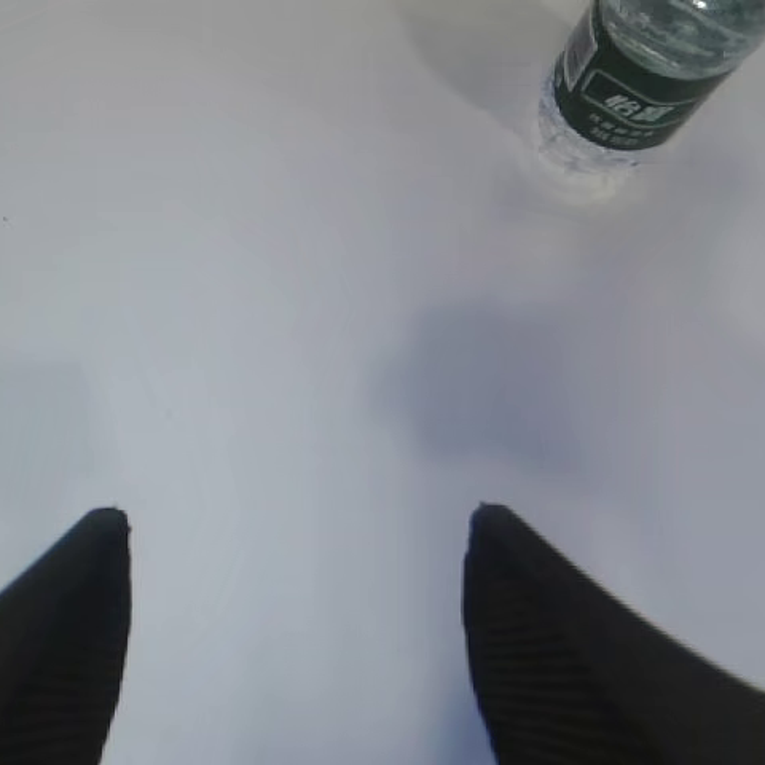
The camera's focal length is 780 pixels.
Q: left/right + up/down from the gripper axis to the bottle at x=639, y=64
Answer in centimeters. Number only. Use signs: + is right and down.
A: [+12.1, -6.9]
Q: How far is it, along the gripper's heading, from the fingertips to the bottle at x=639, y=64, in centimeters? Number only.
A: 19.5
